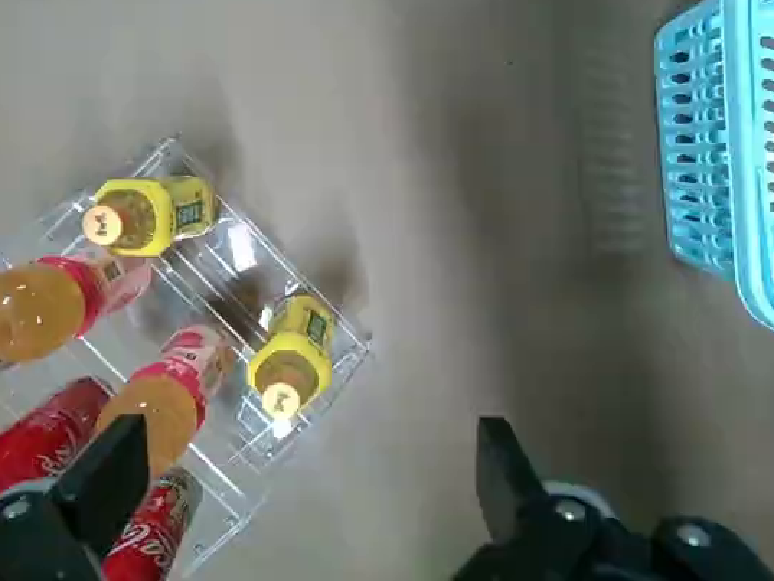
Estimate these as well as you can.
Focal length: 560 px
Operator: What would it take, sideways and vertically, for the arm to point at the colas at pixel (25, 443)?
Robot: 20.9cm left; 11.0cm down.
Operator: how far forward along the gripper's axis is the colas at pixel (25, 443) relative to the finger tips
Robot: ~19.9cm.
